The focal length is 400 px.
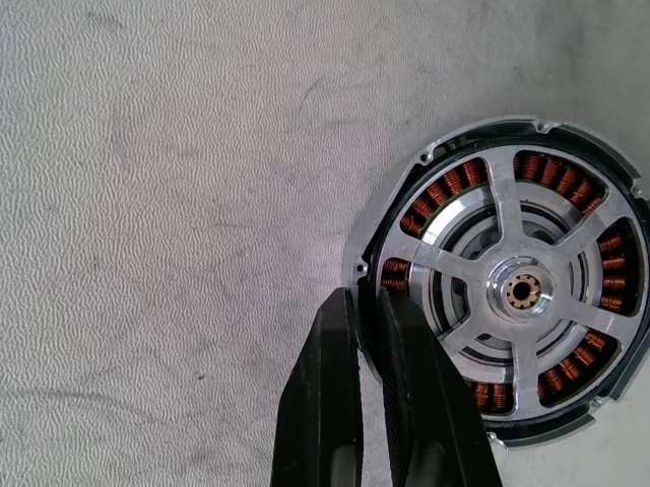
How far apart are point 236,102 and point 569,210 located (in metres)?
0.09

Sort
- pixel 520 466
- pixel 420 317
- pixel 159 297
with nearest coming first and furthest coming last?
pixel 420 317 < pixel 159 297 < pixel 520 466

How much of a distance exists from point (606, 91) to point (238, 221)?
0.495 ft

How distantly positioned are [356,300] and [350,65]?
0.07 meters

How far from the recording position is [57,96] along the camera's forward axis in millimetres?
101

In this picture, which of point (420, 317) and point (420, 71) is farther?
point (420, 71)

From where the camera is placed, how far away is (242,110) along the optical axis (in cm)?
11.4

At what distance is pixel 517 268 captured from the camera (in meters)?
0.10

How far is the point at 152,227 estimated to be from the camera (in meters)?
0.11

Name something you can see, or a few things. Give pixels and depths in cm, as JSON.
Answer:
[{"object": "spoked rotor", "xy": [457, 275], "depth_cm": 9.9}]

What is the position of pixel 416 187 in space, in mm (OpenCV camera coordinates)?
(24, -14, 100)

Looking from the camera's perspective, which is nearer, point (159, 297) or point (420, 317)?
point (420, 317)

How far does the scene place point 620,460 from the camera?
0.548ft

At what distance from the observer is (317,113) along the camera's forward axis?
0.394ft

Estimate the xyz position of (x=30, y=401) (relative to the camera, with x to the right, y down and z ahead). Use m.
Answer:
(-0.077, 0.043, 0.105)

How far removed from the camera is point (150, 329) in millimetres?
112

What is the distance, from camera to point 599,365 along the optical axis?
103mm

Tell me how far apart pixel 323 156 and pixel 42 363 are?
97 mm
